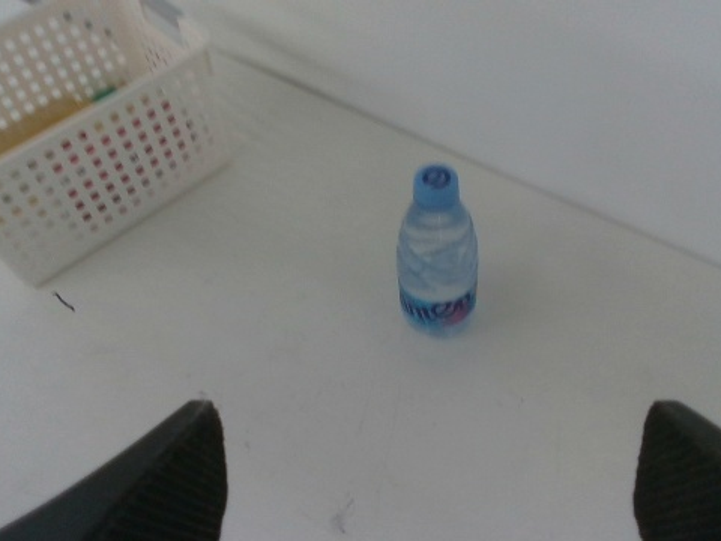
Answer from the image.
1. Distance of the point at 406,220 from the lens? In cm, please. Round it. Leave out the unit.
50
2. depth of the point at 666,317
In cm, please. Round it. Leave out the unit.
58
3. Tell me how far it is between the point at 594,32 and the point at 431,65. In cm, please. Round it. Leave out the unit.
17
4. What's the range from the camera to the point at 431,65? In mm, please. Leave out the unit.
656
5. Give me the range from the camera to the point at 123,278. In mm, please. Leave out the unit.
648
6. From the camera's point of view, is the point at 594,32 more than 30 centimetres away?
Yes
